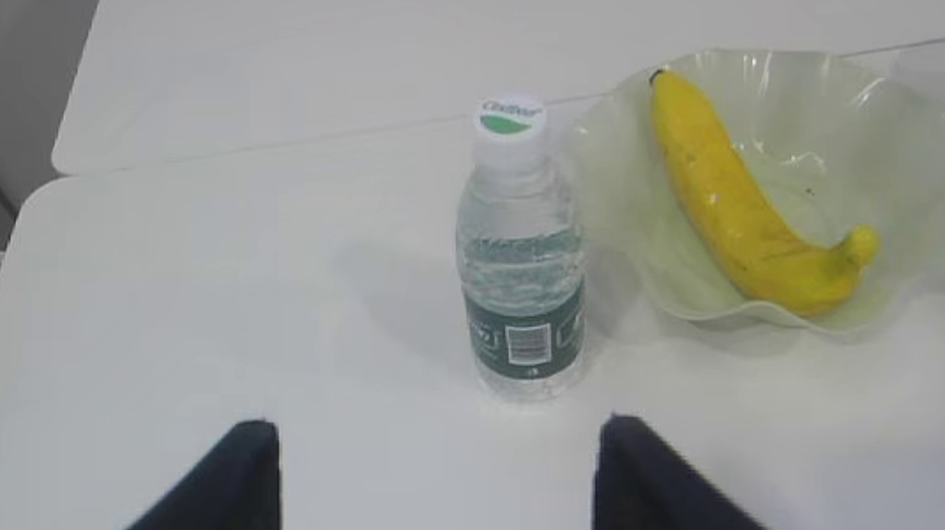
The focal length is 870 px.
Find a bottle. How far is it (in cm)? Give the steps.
Pixel: (518, 223)
Endpoints: (458, 254), (579, 241)
Size in pixels = √((579 - 458)² + (254 - 241)²) = 122 px
True size ≈ 5.4 cm
Distance = focal length · true size / size in pixels = 870 · 5.4 / 122 = 38.5 cm
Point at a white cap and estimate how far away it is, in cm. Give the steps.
Pixel: (511, 122)
Endpoints: (510, 94), (510, 172)
Size in pixels = 172 - 94 = 78 px
True size ≈ 3.0 cm
Distance = focal length · true size / size in pixels = 870 · 3.0 / 78 = 33.5 cm
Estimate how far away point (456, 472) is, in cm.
43.5
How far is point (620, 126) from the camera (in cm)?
52.3
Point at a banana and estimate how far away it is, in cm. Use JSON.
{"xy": [762, 255], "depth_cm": 45.0}
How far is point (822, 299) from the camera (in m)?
0.42
